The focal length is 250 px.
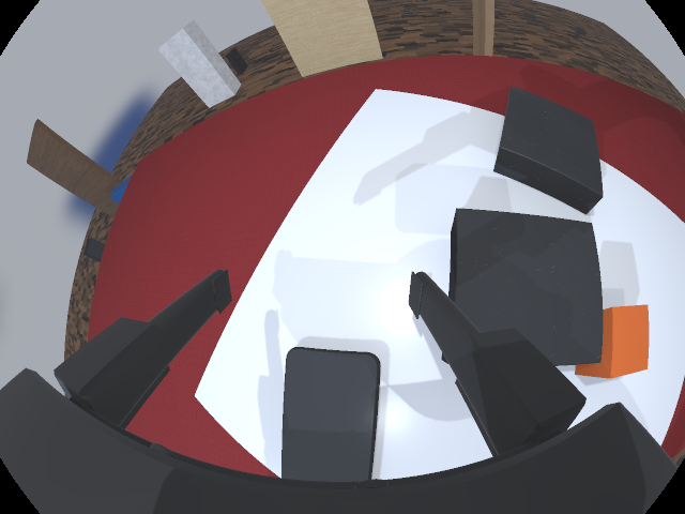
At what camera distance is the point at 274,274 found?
0.211 m

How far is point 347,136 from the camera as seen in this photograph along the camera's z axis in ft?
0.798

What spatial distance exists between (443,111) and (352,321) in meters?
0.233

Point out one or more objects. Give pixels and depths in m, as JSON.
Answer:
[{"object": "cube", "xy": [607, 334], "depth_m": 0.084}, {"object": "phone", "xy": [330, 414], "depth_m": 0.150}, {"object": "box", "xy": [530, 281], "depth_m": 0.116}]

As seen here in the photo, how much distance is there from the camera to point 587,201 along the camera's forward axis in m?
0.130

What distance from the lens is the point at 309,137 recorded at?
0.262m

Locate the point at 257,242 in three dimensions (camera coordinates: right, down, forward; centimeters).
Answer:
(-8.3, -1.4, 23.0)

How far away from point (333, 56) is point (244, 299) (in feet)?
6.098

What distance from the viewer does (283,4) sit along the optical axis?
939 millimetres

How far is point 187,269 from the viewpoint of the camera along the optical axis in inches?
9.90

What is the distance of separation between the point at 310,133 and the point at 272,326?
0.216m

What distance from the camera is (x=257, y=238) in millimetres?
232

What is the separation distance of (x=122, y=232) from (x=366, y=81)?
0.522 metres

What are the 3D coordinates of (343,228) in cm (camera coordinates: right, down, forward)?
(0.0, -2.4, 20.6)

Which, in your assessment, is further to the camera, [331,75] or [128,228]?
[128,228]

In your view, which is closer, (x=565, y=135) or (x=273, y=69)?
(x=565, y=135)

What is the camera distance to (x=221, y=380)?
19.1 cm

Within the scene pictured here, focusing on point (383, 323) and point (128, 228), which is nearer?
point (383, 323)
